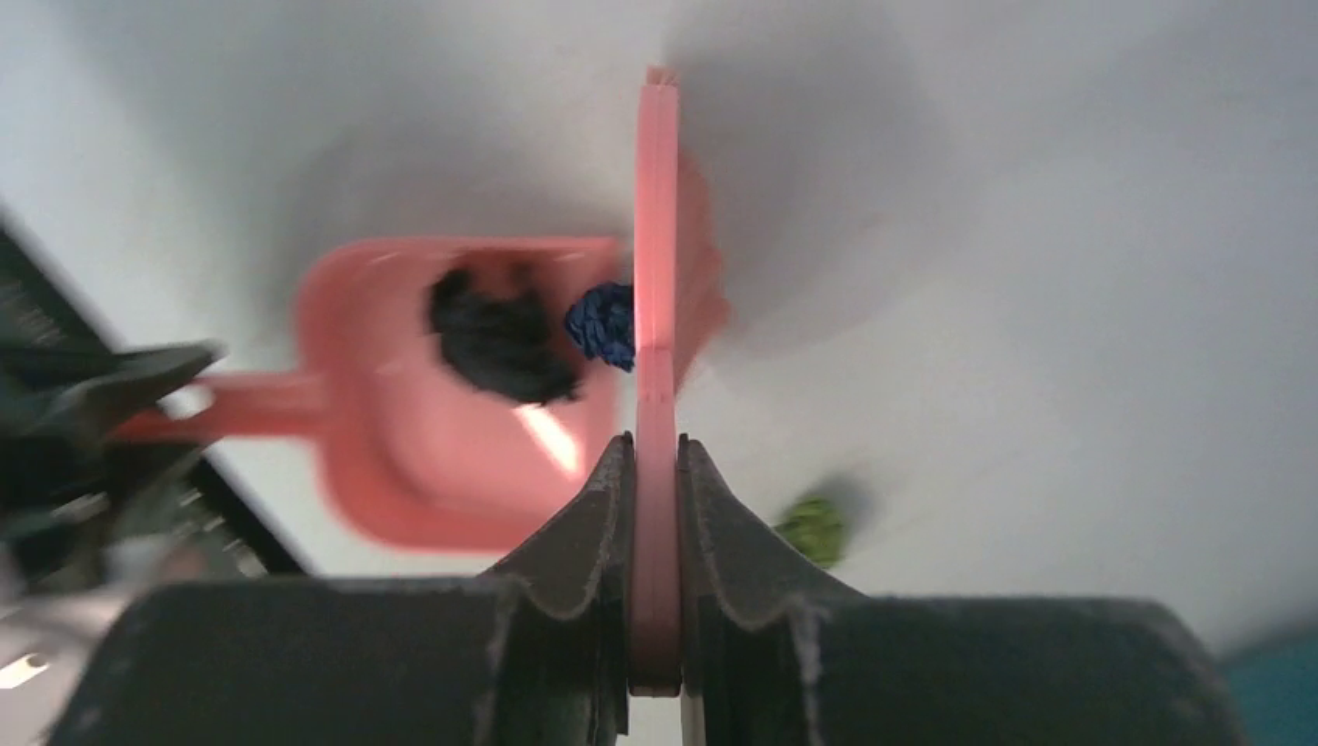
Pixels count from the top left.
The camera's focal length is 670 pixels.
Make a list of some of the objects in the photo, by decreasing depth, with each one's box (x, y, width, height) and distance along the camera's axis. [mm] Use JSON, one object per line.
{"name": "green crumpled object", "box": [774, 494, 75, 75], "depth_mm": 279}
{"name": "dark blue crumpled object", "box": [564, 281, 72, 90], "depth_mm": 255}

